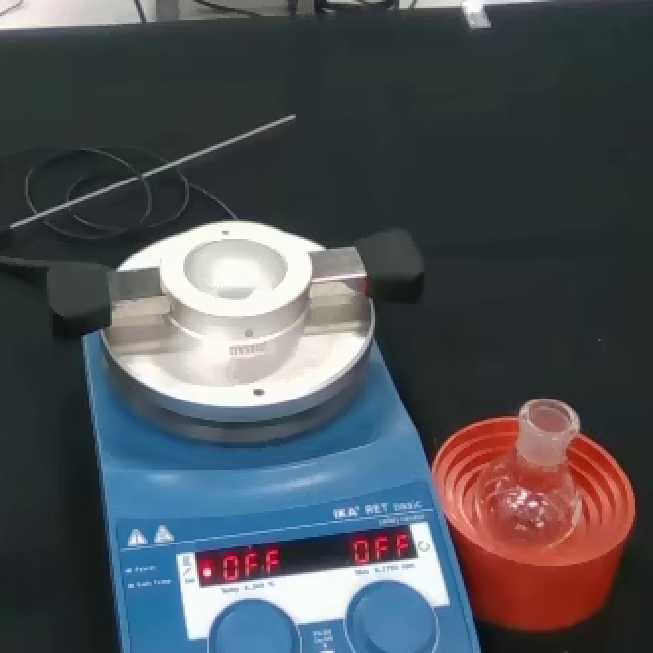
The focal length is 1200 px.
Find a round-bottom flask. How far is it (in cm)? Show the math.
Location: (529, 492)
Edges: (529, 401), (529, 553)
Size in pixels = 553 − 401 = 152 px
Physical size ≈ 7.5 cm
Depth = focal length × physical size / size in pixels = 1200 × 7.5 / 152 = 59.2 cm
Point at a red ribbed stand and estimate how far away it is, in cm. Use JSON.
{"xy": [533, 588], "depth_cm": 56.1}
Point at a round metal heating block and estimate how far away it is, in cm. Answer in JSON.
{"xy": [237, 324], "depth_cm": 58.3}
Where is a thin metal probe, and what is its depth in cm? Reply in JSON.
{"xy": [210, 150], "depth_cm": 89.9}
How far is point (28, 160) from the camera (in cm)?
89.3
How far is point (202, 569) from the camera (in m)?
0.551
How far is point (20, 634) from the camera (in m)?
0.582
